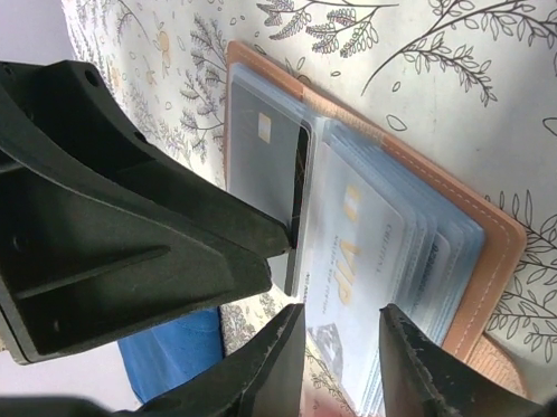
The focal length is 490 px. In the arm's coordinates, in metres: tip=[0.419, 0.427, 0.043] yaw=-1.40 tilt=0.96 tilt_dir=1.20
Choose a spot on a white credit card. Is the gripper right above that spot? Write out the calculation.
White credit card: at (353, 236)
Going straight down, the gripper lands at: (379, 296)
Error right in the picture ≈ -0.015 m
Error up in the picture ≈ 0.016 m
Picture right, in the arm's axes = (cos(yaw), sin(yaw)) = (cos(-1.40), sin(-1.40)) = (0.170, -0.985)
Picture up, in the arm's axes = (-sin(yaw), cos(yaw)) = (0.985, 0.170)
Move = error right * picture right + error up * picture up = -0.015 * (0.170, -0.985) + 0.016 * (0.985, 0.170) = (0.013, 0.017) m
Target = tip + move = (0.419, 0.427) + (0.013, 0.017) = (0.432, 0.444) m
Distance to move = sqrt(0.013^2 + 0.017^2) = 0.021 m
Lined up (within 0.02 m)? 0.021 >= 0.02, so no
